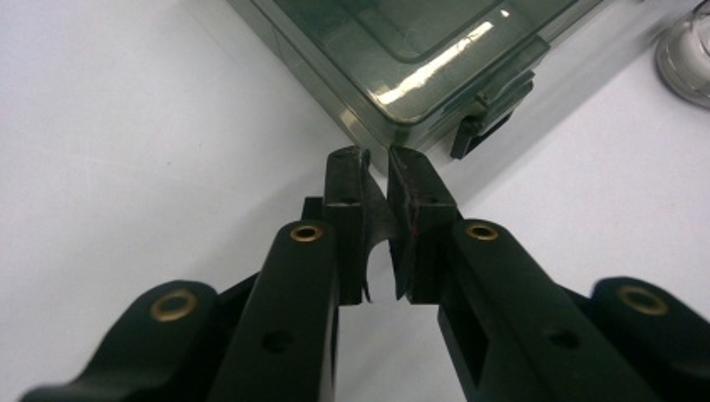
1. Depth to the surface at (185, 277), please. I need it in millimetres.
124 millimetres.
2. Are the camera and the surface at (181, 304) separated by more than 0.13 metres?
No
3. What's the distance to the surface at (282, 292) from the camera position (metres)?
The surface at (282, 292) sits about 0.06 metres away.
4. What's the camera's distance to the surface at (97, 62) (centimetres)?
I'd estimate 15 centimetres.
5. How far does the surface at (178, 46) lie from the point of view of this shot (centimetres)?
I'd estimate 15 centimetres.
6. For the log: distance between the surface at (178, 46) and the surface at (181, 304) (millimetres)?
About 127 millimetres apart.
